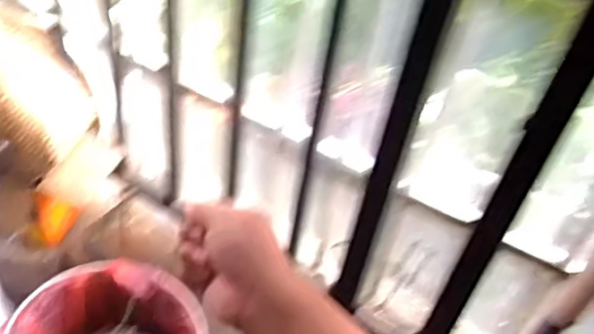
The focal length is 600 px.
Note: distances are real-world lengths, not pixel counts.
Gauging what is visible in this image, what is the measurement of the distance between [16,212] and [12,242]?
6.1cm

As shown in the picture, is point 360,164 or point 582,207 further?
point 582,207

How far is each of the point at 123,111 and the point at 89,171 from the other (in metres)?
0.147

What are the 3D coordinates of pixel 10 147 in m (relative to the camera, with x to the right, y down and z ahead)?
(-0.468, -0.033, 0.925)

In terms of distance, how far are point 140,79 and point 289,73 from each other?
0.921 ft

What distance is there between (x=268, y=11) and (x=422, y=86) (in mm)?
332

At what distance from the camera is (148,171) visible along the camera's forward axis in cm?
114.8

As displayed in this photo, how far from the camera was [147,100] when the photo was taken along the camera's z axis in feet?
3.570

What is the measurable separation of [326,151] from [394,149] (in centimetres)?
28.9

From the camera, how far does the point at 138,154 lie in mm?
1142

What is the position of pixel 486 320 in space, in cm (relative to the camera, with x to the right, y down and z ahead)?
(36.1, 30.1, 121.9)

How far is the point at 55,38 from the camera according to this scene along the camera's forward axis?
110.3 cm

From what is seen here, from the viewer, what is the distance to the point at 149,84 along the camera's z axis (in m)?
1.073

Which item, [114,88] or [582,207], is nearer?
[114,88]

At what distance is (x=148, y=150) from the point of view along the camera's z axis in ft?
3.741

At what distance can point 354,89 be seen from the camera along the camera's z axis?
96.3 cm

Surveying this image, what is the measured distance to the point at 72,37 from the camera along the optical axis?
1.094 meters

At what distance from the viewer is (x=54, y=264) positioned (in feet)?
3.815

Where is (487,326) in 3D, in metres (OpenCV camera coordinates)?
(0.365, 0.314, 1.222)

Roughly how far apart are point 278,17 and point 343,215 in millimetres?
388
